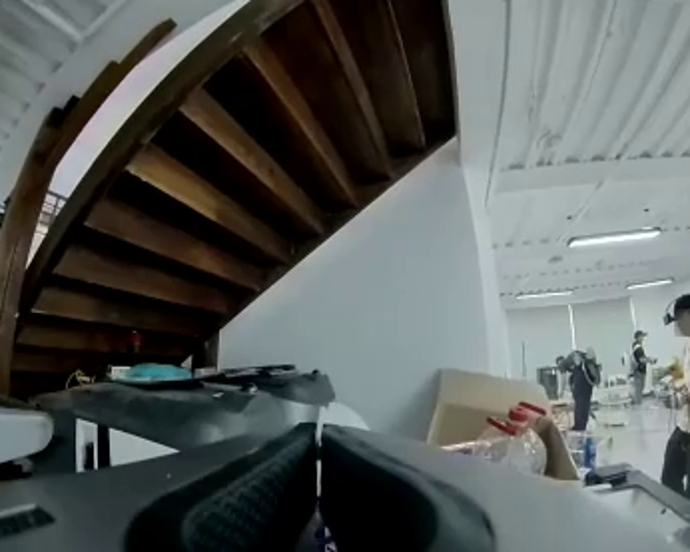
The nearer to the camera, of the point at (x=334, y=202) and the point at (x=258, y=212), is the point at (x=258, y=212).
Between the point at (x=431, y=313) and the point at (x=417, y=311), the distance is 0.08 m.
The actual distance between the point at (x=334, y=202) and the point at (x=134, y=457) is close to 1.56 m.
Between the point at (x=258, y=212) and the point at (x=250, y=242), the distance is 0.16 m.
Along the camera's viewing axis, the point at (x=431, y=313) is 1.64 m out.
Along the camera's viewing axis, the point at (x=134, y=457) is 0.47 m out.
